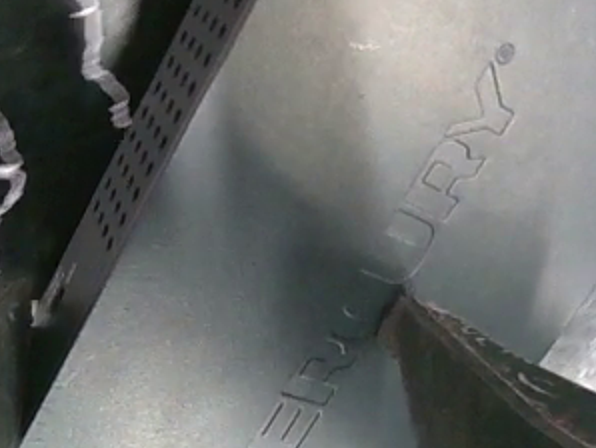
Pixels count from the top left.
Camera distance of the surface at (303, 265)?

0.140m

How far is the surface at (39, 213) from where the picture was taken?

0.152m

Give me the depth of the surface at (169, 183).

0.124m

